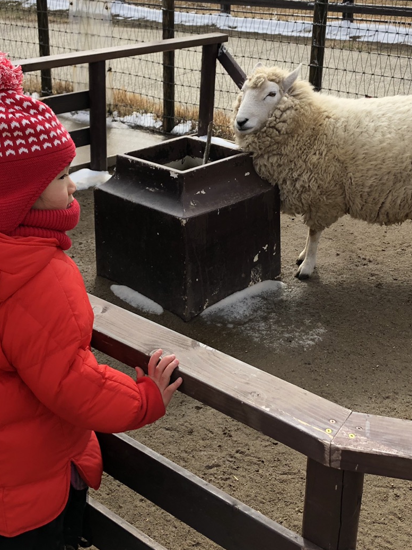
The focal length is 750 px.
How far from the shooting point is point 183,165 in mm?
4579

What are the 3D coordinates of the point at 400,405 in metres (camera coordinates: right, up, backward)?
(0.88, -0.59, -3.50)

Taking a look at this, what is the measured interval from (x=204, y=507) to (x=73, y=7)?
247 inches

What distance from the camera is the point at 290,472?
3091 millimetres

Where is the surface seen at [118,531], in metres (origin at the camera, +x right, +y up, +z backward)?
(-0.23, -0.66, -2.03)

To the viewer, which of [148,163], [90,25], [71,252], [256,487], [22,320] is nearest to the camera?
[22,320]

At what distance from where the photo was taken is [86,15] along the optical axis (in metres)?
7.03

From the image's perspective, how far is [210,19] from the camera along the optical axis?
45.0 ft

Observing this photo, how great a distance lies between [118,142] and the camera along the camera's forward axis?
6818mm

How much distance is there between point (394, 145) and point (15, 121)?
10.6ft

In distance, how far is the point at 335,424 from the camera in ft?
4.83

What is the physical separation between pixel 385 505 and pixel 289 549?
59.2 inches

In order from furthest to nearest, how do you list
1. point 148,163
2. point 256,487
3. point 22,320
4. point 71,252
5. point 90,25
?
1. point 90,25
2. point 71,252
3. point 148,163
4. point 256,487
5. point 22,320

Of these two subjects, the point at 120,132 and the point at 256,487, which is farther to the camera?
the point at 120,132

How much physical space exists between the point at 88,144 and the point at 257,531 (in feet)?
16.4

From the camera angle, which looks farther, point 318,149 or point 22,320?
point 318,149

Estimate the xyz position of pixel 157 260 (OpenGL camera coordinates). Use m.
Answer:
(-0.26, 0.08, -4.09)

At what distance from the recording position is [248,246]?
4.30 metres

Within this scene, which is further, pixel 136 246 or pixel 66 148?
pixel 136 246

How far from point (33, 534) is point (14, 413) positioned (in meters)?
0.35

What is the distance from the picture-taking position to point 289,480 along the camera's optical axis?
3043mm

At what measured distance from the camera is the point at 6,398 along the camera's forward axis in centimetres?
157

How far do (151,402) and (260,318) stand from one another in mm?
2604
